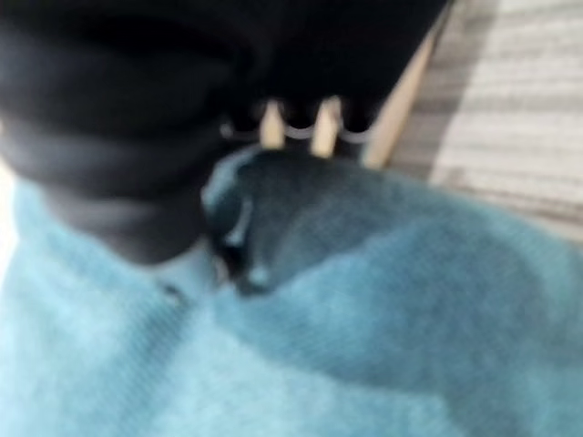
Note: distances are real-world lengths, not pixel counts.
I'd like to know the distance between the spot at pixel [179, 341] and the spot at pixel [282, 284].
The vector from the spot at pixel [179, 341] to the spot at pixel [282, 284] has a length of 2 inches.
Please estimate how far the spot at pixel [382, 344] lies from the spot at pixel [215, 202].
Between the spot at pixel [382, 344] and the spot at pixel [215, 202], the distance is 3 inches.
I need to know if the spot at pixel [382, 344] is closer than 6.6 inches to the camera.
Yes
